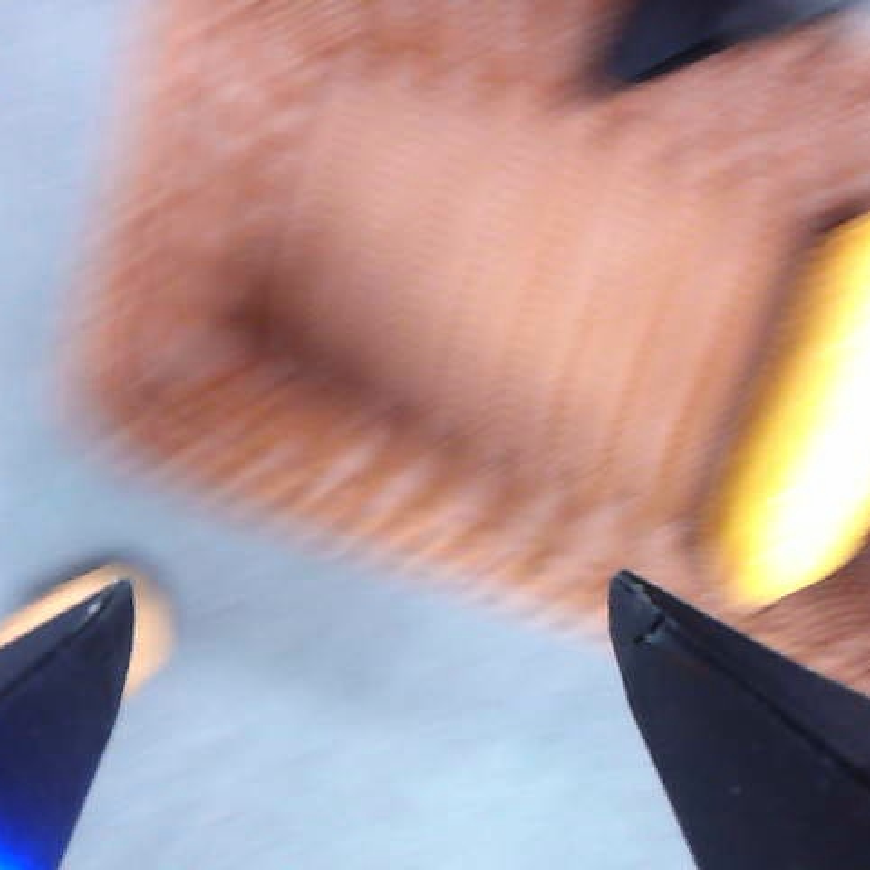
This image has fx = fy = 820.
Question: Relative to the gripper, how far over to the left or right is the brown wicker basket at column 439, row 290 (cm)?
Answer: Right: 2.6 cm.

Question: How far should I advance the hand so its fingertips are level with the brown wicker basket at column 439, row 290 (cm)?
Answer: Around 21.7 cm.

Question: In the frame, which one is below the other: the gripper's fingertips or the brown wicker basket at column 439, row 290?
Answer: The gripper's fingertips.

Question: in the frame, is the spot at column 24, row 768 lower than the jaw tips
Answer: Yes.

